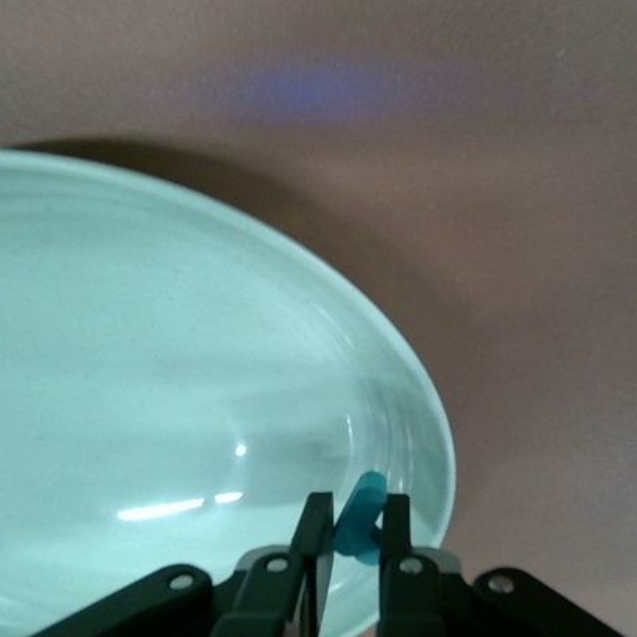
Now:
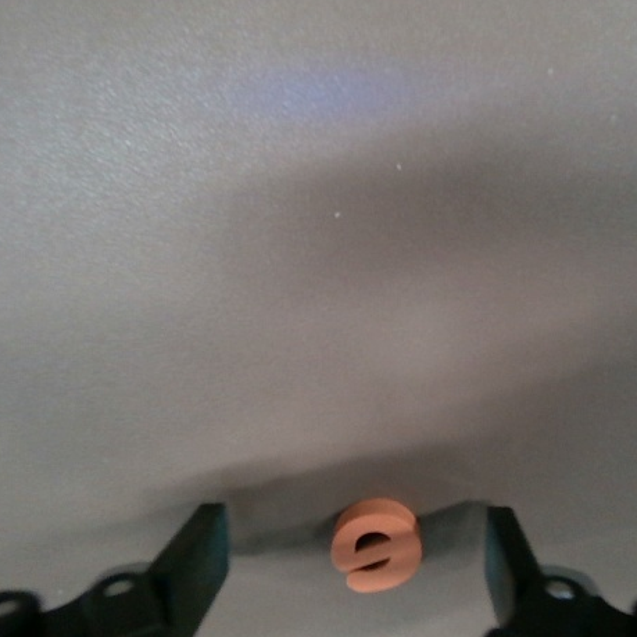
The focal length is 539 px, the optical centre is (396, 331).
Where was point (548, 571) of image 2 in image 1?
on the gripper
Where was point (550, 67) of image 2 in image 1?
out of view
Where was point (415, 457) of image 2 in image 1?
out of view
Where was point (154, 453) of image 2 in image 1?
out of view
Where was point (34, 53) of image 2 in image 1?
out of view
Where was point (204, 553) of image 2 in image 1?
on the gripper
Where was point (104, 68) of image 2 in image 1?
out of view
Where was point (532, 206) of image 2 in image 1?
out of view
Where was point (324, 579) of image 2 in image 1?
out of view
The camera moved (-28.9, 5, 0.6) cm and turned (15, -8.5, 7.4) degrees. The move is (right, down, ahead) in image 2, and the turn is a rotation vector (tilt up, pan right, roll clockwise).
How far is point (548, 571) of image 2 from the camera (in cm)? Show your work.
In image 1: it moves with the camera, so can't triangulate
Estimated depth: about 16.2 cm
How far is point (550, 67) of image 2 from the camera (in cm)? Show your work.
In image 1: out of view, so can't triangulate
Estimated depth: about 12.4 cm
